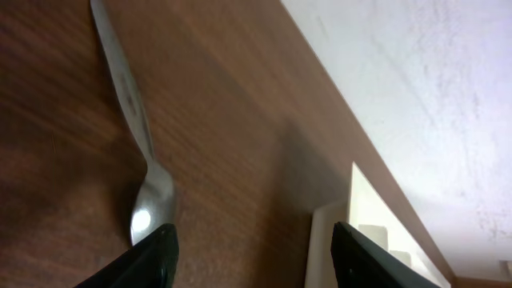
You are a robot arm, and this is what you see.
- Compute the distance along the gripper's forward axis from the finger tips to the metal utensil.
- 3.2 centimeters
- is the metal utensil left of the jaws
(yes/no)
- Yes
